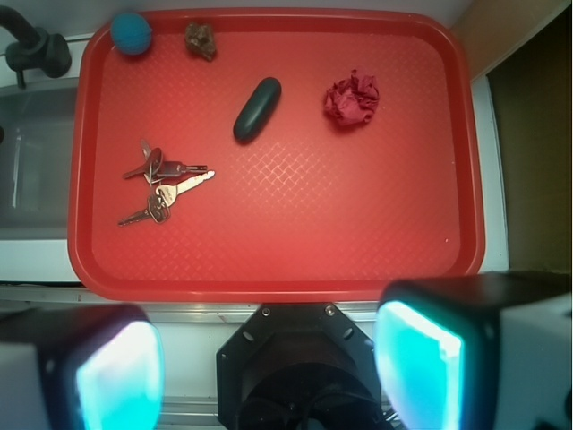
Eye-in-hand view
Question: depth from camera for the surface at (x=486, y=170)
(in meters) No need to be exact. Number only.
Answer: 0.29

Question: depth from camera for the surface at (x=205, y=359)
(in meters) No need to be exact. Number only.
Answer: 0.28

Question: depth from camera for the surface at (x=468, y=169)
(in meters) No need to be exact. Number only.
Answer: 0.28

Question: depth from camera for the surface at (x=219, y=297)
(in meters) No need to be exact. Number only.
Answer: 0.27

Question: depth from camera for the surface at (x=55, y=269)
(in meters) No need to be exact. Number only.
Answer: 0.28

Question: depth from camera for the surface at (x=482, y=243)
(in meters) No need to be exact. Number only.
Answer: 0.27

